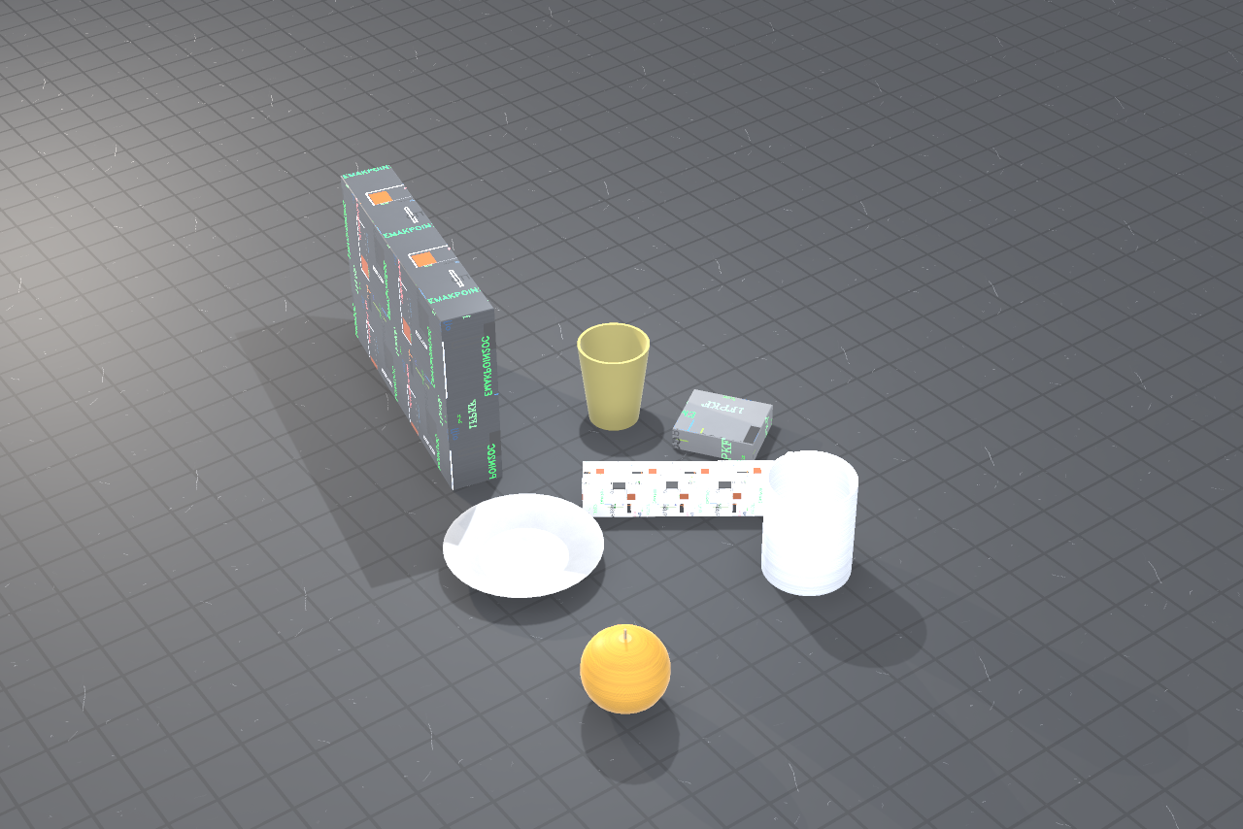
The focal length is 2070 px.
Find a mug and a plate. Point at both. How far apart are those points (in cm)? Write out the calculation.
Mug: pixel (807, 533), depth ≈ 193.4 cm
Plate: pixel (523, 546), depth ≈ 203.5 cm
Gap across the image ≈ 27.0 cm
Depth gap = 203.5 − 193.4 = 10.1 cm
Total distance = √(gap across the image² + depth gap²) = √(27.0² + 10.1²) = 28.8 cm
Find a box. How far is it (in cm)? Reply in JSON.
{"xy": [423, 326], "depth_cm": 205.0}
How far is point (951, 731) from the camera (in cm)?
183.5
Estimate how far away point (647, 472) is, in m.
2.08
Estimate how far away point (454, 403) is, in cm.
205.0
